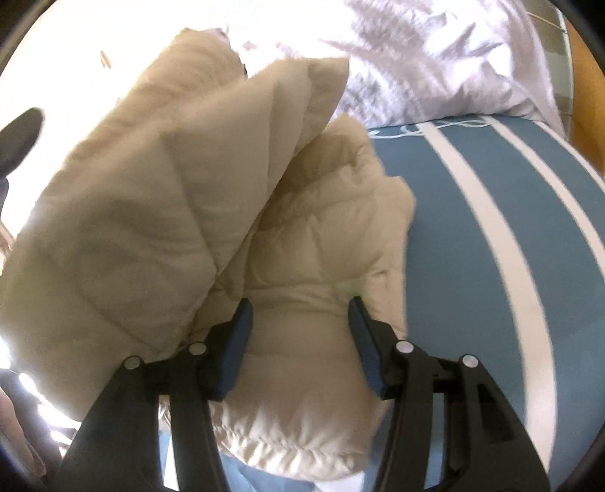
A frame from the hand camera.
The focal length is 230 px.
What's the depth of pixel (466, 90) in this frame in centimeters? 22.0
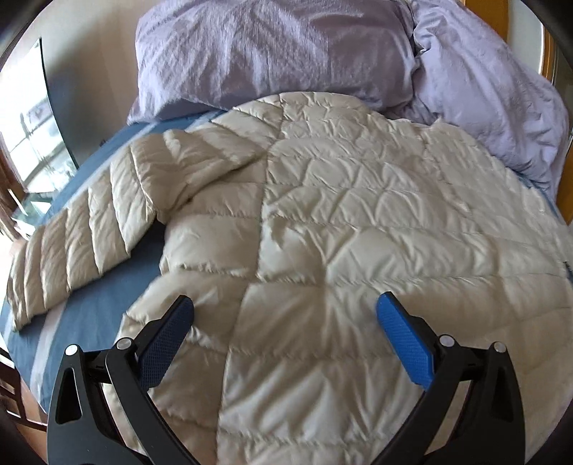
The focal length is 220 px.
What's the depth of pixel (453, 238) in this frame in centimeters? 13.3
